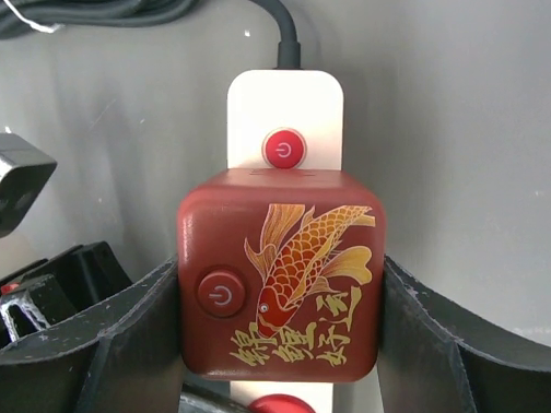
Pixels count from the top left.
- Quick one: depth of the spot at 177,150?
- Measured from the camera, the spot at 177,150 is 22.8 cm away.
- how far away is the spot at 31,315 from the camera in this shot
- The spot at 31,315 is at a depth of 16.1 cm.
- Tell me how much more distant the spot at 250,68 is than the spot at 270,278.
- The front-to-back separation from the spot at 270,278 back to the spot at 250,68 is 9.0 cm.
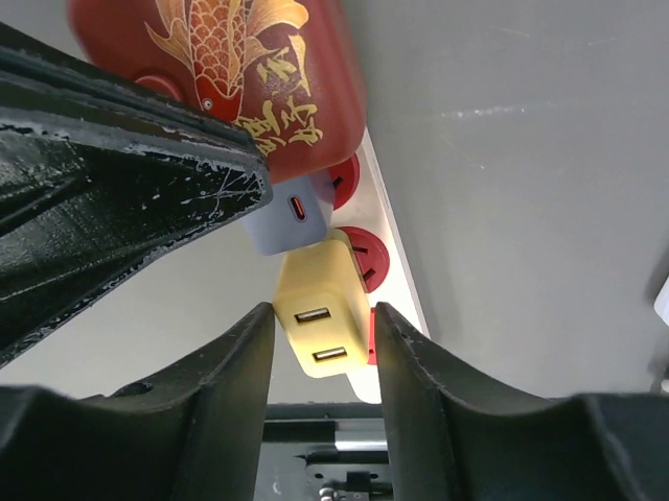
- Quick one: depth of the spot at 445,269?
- Measured from the camera, the spot at 445,269 is 21.7 cm away.
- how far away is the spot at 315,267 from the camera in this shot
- The spot at 315,267 is at a depth of 14.8 cm.
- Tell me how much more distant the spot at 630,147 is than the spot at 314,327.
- The front-to-back separation from the spot at 314,327 back to the spot at 630,147 is 3.5 cm.
